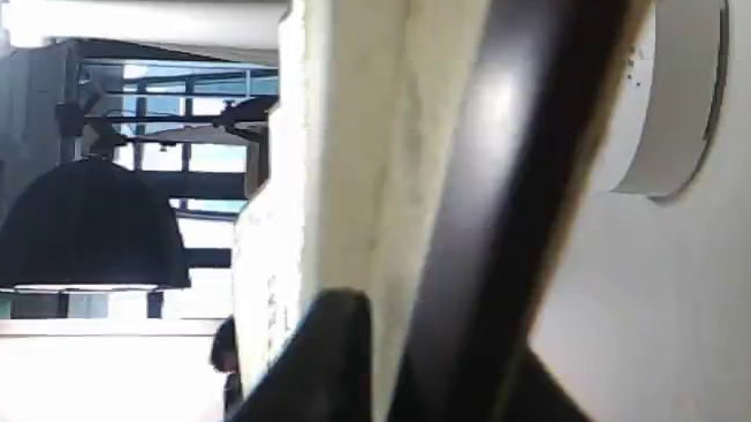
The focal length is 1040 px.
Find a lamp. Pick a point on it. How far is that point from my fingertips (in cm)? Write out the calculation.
Where the fingertips would meet: pixel (410, 375), depth: about 12.1 cm
Lamp: pixel (88, 239), depth: about 412.7 cm
Ahead = object depth - fingertip depth = 412.7 - 12.1 = 400.6 cm
Right of the fingertips: about -127.4 cm
Down from the fingertips: about 43.7 cm
Distance = sqrt(ahead^2 + right^2 + down^2) = sqrt(400.6^2 + (-127.4)^2 + 43.7^2) = 422.6 cm
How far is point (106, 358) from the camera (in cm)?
437.2
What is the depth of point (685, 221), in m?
0.49
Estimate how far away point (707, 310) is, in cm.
46.8
